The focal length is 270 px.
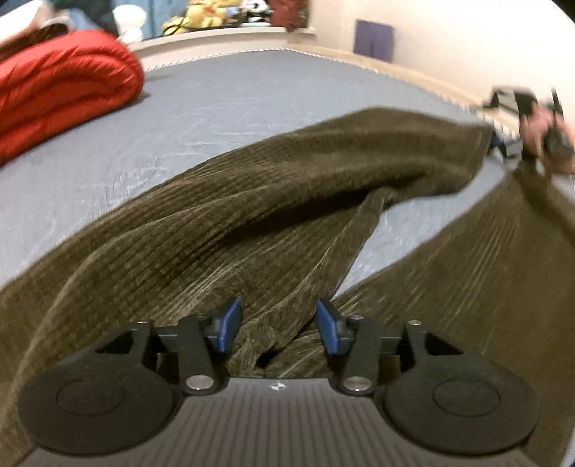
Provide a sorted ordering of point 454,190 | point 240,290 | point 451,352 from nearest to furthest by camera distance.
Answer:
point 451,352 < point 240,290 < point 454,190

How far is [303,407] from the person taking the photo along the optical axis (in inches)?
2.16

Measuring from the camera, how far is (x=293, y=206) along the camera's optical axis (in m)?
0.18

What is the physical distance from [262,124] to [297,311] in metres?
0.34

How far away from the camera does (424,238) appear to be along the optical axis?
9.19 inches

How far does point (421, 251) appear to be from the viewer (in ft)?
0.69

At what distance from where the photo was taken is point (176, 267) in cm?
16.1

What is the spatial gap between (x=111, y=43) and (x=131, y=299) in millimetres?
677

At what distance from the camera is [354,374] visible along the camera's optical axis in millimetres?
66

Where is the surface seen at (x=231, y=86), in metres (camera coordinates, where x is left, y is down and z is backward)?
(0.135, -0.398, -0.597)

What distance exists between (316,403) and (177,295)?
0.13 meters

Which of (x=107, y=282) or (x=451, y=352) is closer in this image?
(x=451, y=352)

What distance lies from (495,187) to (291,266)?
358mm

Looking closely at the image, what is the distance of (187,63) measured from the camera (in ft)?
3.04

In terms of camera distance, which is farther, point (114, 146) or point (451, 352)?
point (114, 146)

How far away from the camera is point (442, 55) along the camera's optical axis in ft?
2.86

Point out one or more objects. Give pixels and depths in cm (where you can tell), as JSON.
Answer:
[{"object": "folded red quilt", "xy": [60, 89]}, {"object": "purple panel", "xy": [373, 37], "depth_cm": 97.1}, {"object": "grey quilted mattress", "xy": [215, 107], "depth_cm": 47.4}]

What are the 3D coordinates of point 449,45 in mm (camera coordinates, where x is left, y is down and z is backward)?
(-771, -915, -814)
